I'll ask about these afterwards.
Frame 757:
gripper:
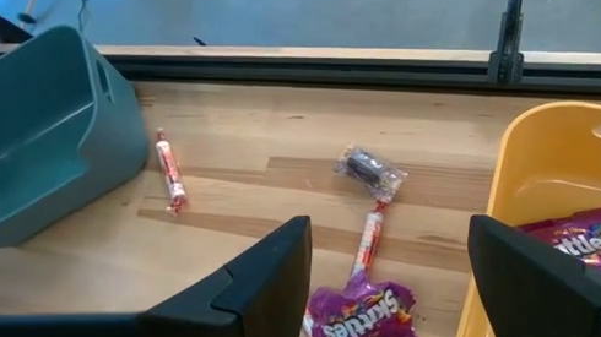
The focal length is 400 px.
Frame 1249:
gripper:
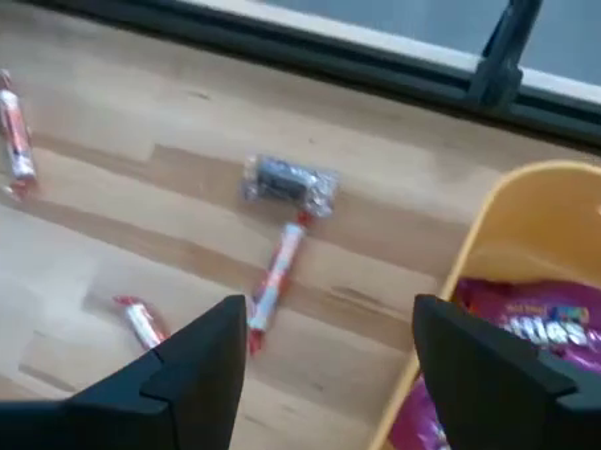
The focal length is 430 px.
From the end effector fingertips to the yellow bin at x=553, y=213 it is 5.7 inches.
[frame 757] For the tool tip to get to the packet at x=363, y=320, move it 0.3 inches left, 5.1 inches down and 4.4 inches forward.
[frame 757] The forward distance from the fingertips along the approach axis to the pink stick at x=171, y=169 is 9.4 inches.
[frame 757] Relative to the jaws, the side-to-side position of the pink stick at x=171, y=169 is 7.1 inches left.
